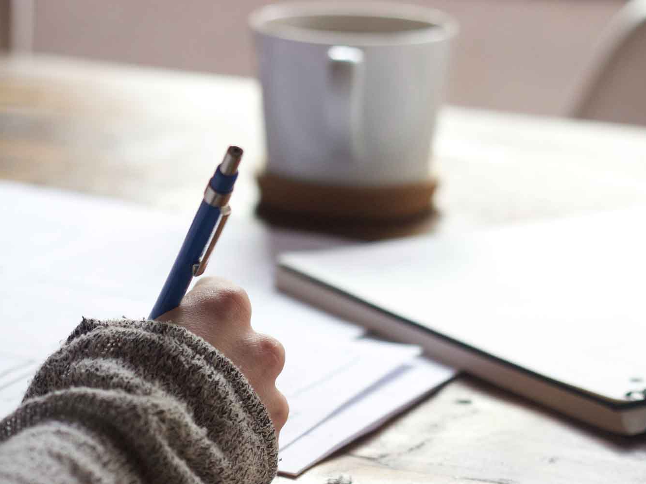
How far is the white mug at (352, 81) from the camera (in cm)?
91.7
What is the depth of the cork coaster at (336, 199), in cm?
93.9
